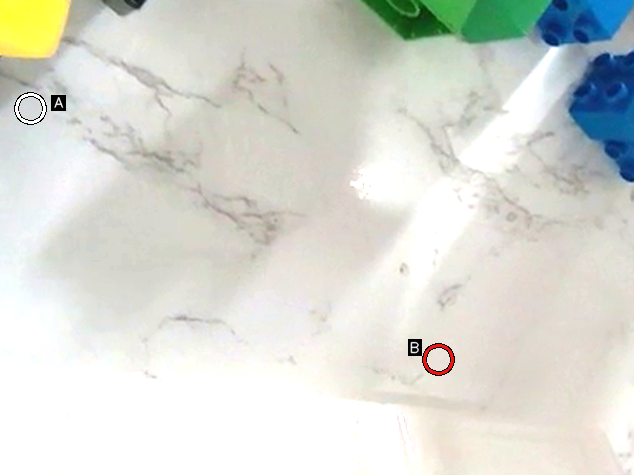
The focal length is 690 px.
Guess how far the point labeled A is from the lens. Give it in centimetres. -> 20.2 cm
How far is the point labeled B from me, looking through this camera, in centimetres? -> 28.0 cm
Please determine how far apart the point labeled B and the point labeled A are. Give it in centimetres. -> 17.4 cm
